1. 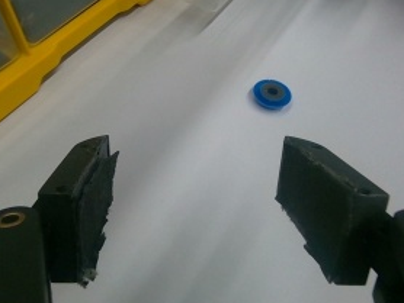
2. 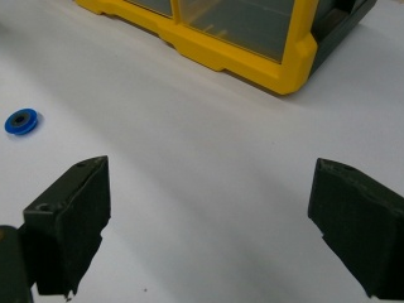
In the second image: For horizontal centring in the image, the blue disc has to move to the right.
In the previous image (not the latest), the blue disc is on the right.
